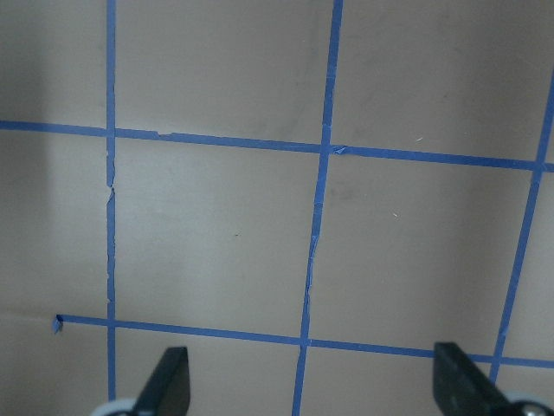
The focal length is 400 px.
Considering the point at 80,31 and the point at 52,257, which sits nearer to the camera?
the point at 80,31

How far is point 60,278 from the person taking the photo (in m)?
0.50

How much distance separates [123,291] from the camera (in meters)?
0.50

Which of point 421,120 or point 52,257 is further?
point 52,257

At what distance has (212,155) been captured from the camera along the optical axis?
0.46 metres

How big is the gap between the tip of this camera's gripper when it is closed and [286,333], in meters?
0.35

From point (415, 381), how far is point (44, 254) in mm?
489

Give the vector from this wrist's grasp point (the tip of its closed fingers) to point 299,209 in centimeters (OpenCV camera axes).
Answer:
(1.3, -5.8, 30.7)

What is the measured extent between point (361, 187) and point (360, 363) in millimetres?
223

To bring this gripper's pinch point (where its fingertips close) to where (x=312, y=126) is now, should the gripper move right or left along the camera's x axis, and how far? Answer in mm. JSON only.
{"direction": "right", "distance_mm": 27}

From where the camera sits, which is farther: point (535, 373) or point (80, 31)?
point (535, 373)

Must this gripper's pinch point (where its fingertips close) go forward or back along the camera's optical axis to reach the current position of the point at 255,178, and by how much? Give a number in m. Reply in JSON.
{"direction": "forward", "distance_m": 0.303}

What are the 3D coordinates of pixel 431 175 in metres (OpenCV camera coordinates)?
(0.172, -0.038, 0.452)

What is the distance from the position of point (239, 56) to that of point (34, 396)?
51.8 centimetres

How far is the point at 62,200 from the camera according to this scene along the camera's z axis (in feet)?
1.57

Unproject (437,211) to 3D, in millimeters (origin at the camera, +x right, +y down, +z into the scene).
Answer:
(182, 3, 460)

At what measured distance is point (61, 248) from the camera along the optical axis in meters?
0.49

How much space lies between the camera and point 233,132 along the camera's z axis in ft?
1.49

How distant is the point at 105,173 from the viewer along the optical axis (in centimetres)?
47.0

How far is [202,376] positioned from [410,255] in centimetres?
30.4

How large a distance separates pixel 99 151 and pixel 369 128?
0.31 m

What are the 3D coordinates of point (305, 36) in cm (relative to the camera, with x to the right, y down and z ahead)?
(3.0, -18.4, 42.9)

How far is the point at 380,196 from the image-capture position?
1.509ft

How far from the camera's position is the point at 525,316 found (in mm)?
480
